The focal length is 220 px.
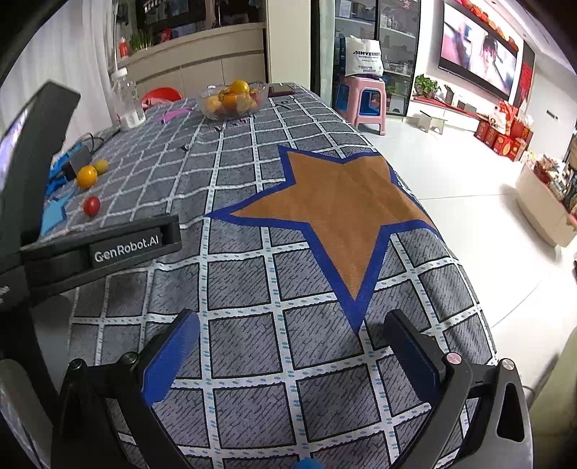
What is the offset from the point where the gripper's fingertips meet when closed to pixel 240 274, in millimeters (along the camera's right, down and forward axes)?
(-32, -19, 5)

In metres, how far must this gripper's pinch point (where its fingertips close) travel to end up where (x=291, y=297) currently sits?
0.010

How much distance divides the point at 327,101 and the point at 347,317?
1645mm

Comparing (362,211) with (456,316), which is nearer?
(456,316)

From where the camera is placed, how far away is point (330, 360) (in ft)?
0.327

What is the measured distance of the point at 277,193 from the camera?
17.9 cm

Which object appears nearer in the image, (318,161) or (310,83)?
(318,161)

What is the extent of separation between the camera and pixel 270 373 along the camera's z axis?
97 mm

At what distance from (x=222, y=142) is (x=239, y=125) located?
6.0 cm

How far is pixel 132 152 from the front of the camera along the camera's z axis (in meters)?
0.270

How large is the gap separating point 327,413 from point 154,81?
176.9 cm

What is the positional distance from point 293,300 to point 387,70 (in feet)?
7.349

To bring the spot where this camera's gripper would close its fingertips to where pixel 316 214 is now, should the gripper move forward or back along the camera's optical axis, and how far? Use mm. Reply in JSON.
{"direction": "forward", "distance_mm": 33}

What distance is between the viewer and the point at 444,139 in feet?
5.305

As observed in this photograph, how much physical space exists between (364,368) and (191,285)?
11.0 cm

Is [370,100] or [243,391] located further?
[370,100]

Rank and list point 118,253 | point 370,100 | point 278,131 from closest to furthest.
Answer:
point 118,253, point 278,131, point 370,100

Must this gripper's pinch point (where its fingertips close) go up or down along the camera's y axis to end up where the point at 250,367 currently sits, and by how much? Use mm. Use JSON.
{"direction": "down", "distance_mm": 24}

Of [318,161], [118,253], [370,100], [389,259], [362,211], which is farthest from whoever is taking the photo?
[370,100]

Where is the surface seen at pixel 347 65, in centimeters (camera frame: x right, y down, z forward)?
(39.5, -127.2, 113.7)

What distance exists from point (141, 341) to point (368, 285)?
0.141 meters

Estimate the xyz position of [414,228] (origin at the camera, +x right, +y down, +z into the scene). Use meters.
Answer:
(0.089, -0.013, 0.142)

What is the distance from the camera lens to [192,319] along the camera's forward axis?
10.2cm

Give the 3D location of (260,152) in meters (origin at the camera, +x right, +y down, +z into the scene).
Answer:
(-0.033, -0.104, 0.229)

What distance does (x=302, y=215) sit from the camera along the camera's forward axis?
0.162 meters

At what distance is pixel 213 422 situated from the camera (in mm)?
79

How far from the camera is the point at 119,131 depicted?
38.3 centimetres
